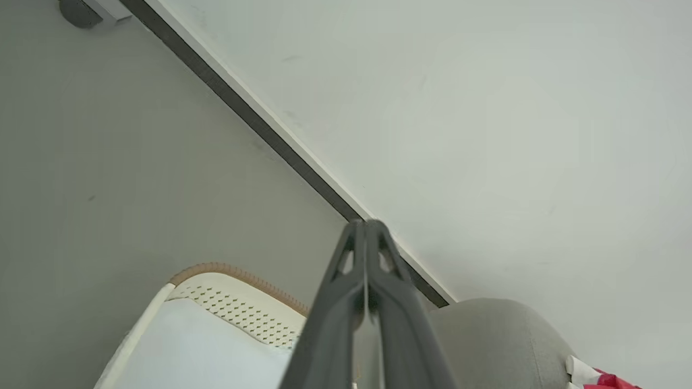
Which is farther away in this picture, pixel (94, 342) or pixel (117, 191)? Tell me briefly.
Pixel (117, 191) sits farther back.
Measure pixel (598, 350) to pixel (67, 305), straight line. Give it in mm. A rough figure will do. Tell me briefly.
Best guess: 1345 mm.
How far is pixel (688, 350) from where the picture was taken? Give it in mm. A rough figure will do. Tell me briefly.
Its depth is about 911 mm.
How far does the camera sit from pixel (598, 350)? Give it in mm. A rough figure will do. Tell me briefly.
Looks like 989 mm.
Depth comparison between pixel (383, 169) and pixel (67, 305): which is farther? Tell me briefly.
Pixel (383, 169) lies farther out.
